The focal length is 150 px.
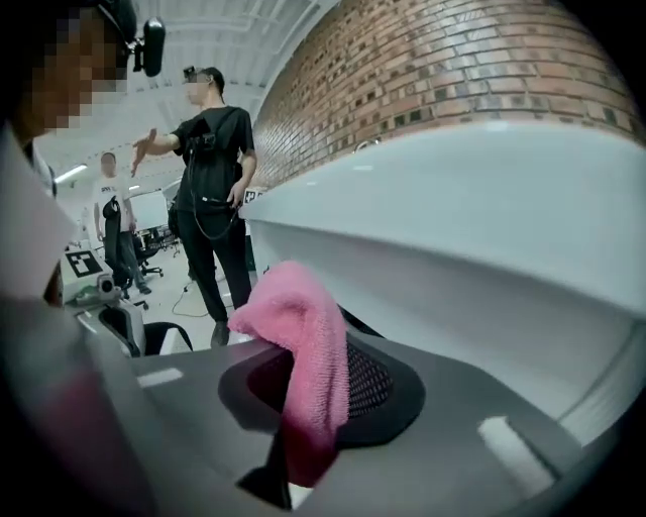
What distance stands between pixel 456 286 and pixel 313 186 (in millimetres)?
110

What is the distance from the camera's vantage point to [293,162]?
1178 millimetres

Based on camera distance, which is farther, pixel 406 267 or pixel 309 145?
pixel 309 145

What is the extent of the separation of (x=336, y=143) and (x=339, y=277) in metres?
0.862

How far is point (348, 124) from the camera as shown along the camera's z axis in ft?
2.043

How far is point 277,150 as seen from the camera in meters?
1.433

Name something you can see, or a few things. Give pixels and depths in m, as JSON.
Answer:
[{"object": "pink cloth", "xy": [303, 353], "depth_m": 0.065}]

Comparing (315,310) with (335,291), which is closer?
(315,310)

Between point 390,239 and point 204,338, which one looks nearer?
point 390,239

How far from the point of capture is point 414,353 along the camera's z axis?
6.1 cm

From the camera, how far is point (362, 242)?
0.401 feet

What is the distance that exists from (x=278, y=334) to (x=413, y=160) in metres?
0.097

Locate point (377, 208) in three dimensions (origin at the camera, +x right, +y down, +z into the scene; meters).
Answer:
(0.023, -0.022, 0.064)

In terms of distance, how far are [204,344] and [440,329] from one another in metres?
1.249

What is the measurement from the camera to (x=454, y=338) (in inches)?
2.73

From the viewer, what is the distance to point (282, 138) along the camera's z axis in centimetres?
128.6

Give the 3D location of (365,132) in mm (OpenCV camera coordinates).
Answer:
(187, -561, 563)

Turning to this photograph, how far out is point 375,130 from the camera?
521 mm
